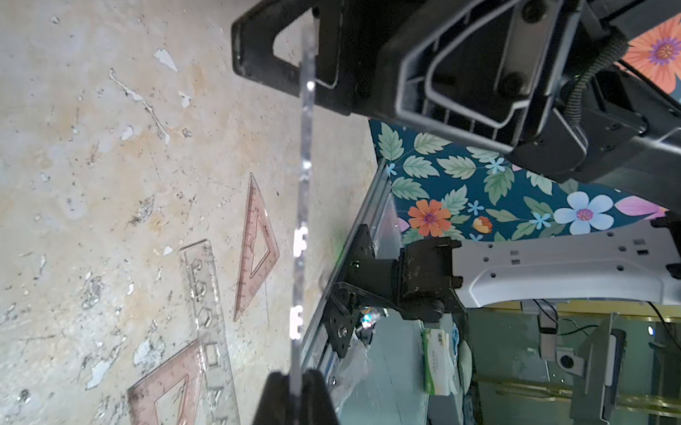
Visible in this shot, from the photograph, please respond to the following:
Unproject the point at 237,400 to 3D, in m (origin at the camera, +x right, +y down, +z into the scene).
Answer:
(-0.085, 0.141, 0.307)

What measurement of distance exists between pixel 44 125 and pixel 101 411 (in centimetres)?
14.6

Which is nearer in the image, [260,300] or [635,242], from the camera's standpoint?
[260,300]

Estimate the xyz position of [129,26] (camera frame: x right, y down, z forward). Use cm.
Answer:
(-13.7, -11.3, 21.8)

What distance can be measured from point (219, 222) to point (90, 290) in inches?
4.49

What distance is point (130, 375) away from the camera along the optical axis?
0.708 feet

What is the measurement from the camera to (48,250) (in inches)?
6.78

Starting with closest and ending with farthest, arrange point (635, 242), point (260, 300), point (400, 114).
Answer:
point (400, 114) < point (260, 300) < point (635, 242)

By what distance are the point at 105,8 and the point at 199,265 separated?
0.557ft

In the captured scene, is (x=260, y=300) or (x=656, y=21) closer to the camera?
(x=656, y=21)

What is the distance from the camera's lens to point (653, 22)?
0.180m

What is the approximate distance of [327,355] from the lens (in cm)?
46.7

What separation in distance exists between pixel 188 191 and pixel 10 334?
130 mm

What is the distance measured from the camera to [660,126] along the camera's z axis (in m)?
0.225

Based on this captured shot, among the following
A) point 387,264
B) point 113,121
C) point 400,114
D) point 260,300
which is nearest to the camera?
point 400,114

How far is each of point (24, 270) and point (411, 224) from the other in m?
0.771

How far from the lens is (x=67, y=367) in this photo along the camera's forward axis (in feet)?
0.597

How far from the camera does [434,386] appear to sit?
966 mm

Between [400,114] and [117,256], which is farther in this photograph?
[117,256]

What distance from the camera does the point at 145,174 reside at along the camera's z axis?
0.228m

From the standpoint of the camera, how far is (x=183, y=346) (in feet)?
0.841

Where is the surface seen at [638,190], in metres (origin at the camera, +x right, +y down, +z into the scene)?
(0.178, -0.014, 0.246)

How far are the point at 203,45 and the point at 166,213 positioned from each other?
0.442 feet
